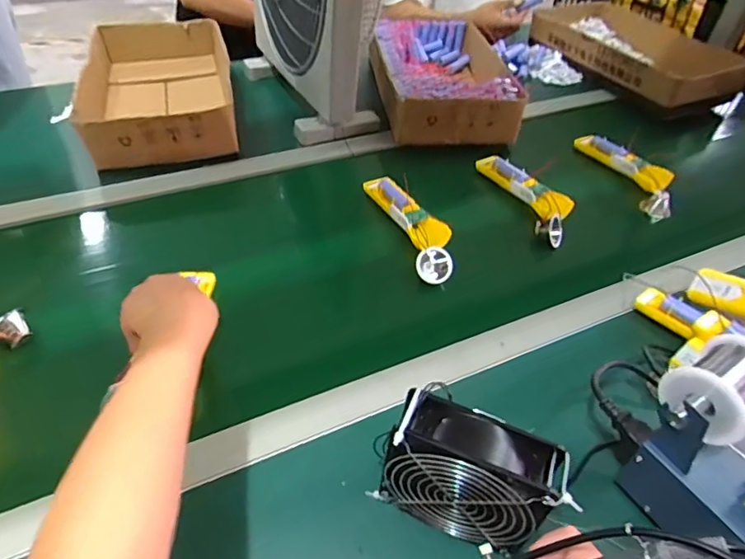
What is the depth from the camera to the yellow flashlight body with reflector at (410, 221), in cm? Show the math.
Edge pixels: (381, 177), (447, 280)
Physical size across the view: about 17.1 cm
Size in the image = sqrt((447 - 381)^2 + (280 - 177)^2) = 122 px
Focal length: about 530 px
Distance from the camera = focal length * physical size / size in the image = 530 * 17.1 / 122 = 74.3 cm
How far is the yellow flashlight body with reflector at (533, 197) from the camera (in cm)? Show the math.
Edge pixels: (475, 162), (563, 238)
Physical size across the view: about 17.7 cm
Size in the image = sqrt((563 - 475)^2 + (238 - 162)^2) = 116 px
Distance from the camera = focal length * physical size / size in the image = 530 * 17.7 / 116 = 80.9 cm
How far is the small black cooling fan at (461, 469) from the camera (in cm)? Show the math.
Edge pixels: (399, 419), (581, 511)
Physical size across the view: about 16.1 cm
Size in the image = sqrt((581 - 399)^2 + (511 - 419)^2) = 204 px
Distance from the camera = focal length * physical size / size in the image = 530 * 16.1 / 204 = 41.8 cm
